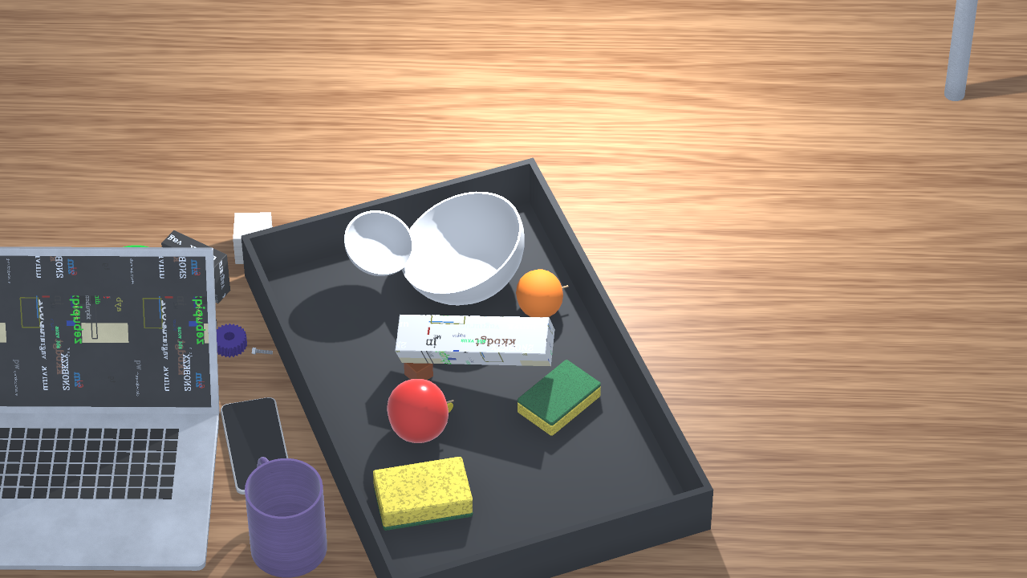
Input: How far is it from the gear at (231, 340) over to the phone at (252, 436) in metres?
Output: 0.16 meters or so.
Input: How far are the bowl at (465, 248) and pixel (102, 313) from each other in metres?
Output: Looks like 0.51 meters.
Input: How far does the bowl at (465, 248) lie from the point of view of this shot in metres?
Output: It's about 4.12 meters away.
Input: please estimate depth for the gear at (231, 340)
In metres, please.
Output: 4.01 meters.
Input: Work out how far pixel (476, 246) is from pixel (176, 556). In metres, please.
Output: It comes to 0.61 meters.
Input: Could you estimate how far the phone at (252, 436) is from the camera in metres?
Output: 3.91 meters.
